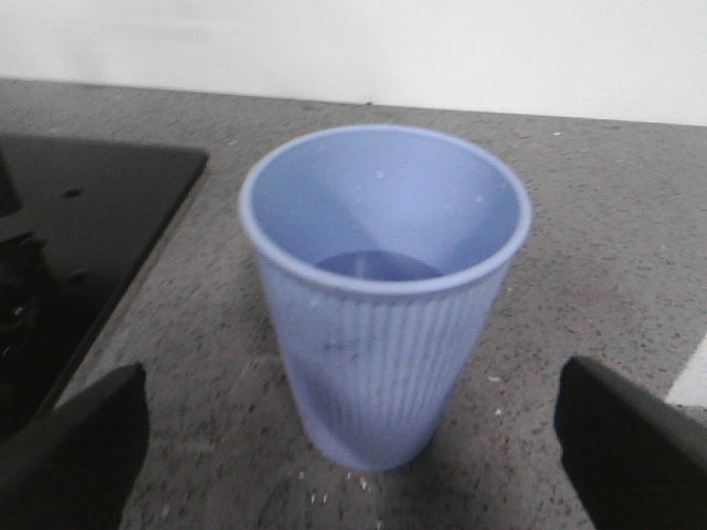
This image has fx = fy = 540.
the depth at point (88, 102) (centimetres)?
43.4 cm

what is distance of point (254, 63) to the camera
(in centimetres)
43.3 cm

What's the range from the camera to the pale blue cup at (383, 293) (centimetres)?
12.5 cm

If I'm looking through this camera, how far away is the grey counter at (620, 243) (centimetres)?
32.1 cm

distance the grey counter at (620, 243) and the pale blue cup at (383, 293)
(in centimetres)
24.6 cm

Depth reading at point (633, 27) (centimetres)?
39.4 cm

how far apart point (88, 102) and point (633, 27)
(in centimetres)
41.7 cm

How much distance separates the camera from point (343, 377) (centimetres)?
15.5 cm

